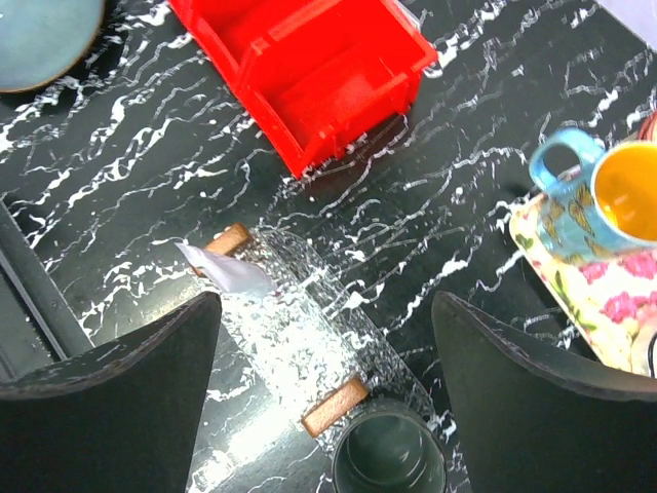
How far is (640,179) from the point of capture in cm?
34.3

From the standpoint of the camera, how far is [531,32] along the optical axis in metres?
0.471

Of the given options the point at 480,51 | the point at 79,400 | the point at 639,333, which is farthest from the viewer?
the point at 480,51

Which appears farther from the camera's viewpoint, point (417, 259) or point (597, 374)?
point (417, 259)

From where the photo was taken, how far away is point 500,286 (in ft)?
1.377

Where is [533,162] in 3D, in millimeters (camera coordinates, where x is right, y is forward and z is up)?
(199, 396, 87)

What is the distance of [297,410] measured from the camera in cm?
40.4

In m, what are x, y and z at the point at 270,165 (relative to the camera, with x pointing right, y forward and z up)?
(-0.071, 0.463, 0.098)

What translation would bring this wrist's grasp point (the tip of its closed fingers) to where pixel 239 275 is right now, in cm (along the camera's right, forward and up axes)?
(-6.7, 15.0, 0.1)

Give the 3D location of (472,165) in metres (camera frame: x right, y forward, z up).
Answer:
(0.156, 0.446, 0.094)

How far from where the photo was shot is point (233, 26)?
19.55 inches

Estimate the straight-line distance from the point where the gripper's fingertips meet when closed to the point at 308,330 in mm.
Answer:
277

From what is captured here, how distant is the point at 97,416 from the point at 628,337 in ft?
1.549

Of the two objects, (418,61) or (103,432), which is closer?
(103,432)

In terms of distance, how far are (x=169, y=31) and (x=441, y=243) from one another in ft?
1.409

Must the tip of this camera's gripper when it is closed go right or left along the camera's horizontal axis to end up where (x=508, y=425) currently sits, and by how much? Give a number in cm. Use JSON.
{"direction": "right", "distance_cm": 4.0}

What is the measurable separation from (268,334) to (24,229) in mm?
323

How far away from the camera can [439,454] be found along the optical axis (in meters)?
0.309

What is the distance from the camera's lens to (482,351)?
101 millimetres

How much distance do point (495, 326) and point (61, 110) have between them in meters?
0.579

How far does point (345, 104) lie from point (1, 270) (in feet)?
1.455

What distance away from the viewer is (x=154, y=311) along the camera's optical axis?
44.0 centimetres

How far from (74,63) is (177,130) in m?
0.148

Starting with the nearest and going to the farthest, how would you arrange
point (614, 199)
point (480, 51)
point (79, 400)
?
1. point (79, 400)
2. point (614, 199)
3. point (480, 51)

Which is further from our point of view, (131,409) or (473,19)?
(473,19)

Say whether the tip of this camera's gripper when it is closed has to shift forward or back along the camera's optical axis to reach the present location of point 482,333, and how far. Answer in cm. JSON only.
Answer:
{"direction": "back", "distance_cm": 4.8}

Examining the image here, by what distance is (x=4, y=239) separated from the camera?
18.47 inches
